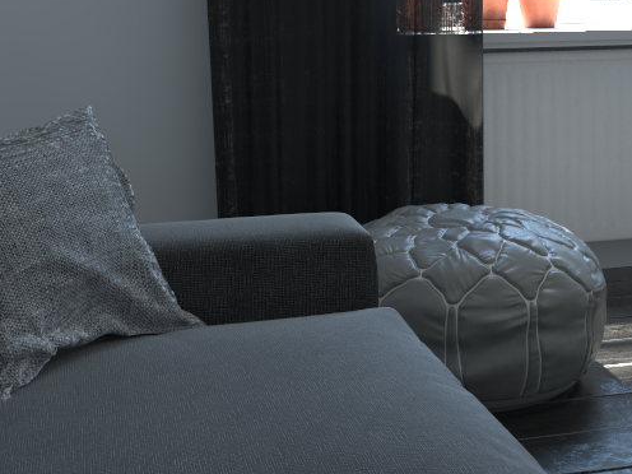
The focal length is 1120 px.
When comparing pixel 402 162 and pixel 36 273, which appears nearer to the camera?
pixel 36 273

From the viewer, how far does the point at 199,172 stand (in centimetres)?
318

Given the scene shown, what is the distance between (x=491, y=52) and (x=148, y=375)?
6.72 ft

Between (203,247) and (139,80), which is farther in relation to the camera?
(139,80)

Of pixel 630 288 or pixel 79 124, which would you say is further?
pixel 630 288

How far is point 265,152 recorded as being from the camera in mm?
3018

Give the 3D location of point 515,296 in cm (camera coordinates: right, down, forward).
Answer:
(41, 12, 237)

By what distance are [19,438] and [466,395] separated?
0.57 meters

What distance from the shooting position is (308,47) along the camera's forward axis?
303cm

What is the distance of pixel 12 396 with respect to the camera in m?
1.55

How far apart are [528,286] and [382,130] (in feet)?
2.87

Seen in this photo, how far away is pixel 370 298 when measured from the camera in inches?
78.4

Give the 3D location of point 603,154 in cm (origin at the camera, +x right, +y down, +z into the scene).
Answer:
(89, -25, 344)

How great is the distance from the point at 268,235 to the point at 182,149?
1250 mm

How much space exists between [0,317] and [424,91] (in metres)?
1.80

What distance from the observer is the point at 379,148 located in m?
3.15

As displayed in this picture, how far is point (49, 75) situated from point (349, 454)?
202 centimetres

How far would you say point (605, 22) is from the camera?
151 inches

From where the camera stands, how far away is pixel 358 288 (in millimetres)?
1984

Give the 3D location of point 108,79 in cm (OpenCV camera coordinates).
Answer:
(-57, -43, 308)

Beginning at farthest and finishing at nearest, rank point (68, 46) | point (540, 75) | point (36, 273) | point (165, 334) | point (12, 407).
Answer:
1. point (540, 75)
2. point (68, 46)
3. point (165, 334)
4. point (36, 273)
5. point (12, 407)

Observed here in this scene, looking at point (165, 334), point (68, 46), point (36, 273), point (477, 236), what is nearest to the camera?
point (36, 273)

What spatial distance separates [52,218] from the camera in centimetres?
166
